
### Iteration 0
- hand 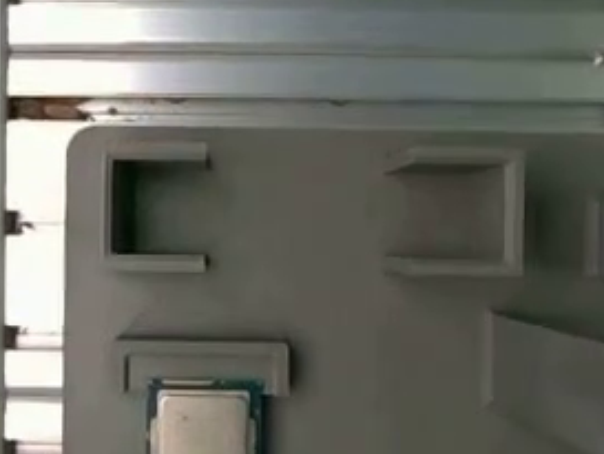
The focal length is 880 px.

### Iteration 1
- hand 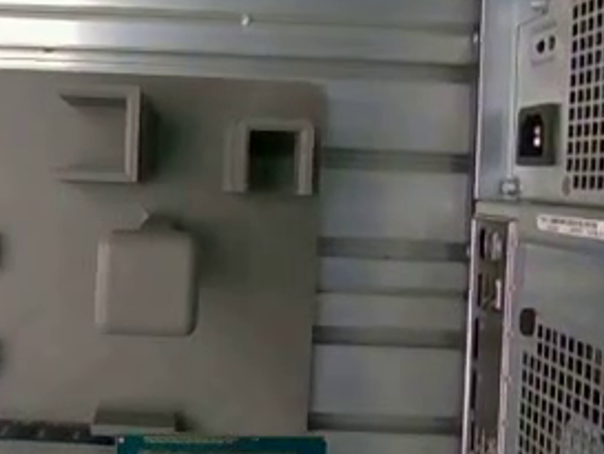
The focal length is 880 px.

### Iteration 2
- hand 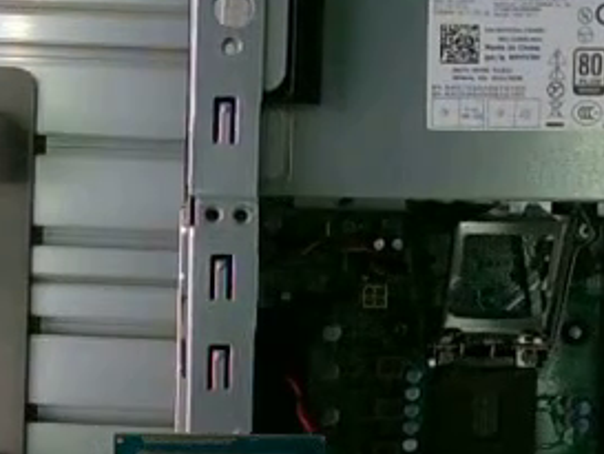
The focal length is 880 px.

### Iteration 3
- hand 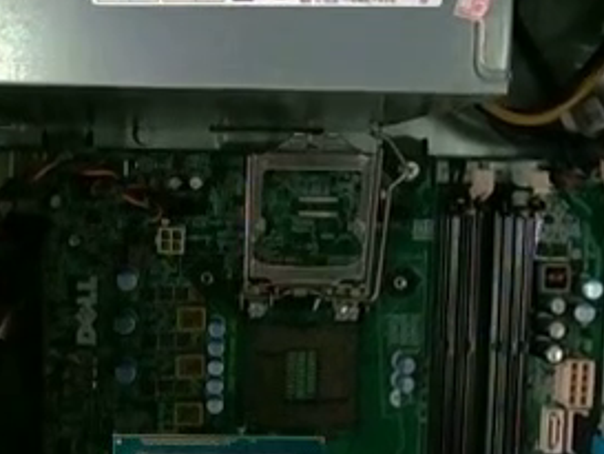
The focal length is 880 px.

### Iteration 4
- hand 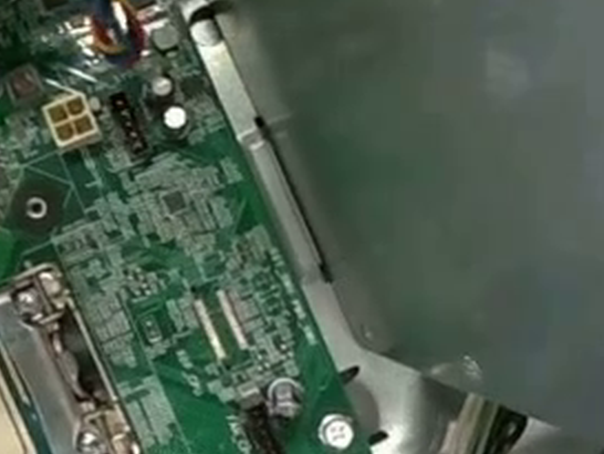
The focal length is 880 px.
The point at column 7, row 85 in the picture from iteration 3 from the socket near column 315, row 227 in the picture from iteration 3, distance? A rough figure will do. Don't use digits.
seventeen centimetres
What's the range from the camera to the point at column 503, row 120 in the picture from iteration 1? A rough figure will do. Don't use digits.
thirty-nine centimetres
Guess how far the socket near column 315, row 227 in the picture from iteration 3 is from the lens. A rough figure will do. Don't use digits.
thirty-four centimetres
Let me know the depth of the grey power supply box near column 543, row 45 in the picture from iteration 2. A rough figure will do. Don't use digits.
twenty-four centimetres
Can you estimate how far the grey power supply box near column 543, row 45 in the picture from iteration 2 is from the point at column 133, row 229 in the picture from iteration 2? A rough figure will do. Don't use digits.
twenty centimetres
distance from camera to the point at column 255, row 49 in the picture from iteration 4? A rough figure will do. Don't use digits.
twenty centimetres
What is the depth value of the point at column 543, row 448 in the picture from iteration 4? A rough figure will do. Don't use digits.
twenty-three centimetres
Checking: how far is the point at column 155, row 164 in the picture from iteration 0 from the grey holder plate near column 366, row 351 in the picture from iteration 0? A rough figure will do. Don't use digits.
nine centimetres
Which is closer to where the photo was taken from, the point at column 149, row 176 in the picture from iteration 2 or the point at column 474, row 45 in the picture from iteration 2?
the point at column 474, row 45 in the picture from iteration 2
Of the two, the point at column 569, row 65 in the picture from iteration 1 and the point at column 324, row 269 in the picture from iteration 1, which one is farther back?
the point at column 324, row 269 in the picture from iteration 1
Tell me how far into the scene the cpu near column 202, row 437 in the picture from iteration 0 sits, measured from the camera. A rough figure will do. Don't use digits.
twenty-eight centimetres
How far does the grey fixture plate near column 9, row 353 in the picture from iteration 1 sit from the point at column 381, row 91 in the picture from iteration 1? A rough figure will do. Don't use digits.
twenty centimetres
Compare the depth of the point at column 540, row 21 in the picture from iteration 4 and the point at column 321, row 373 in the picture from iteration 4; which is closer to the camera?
the point at column 540, row 21 in the picture from iteration 4
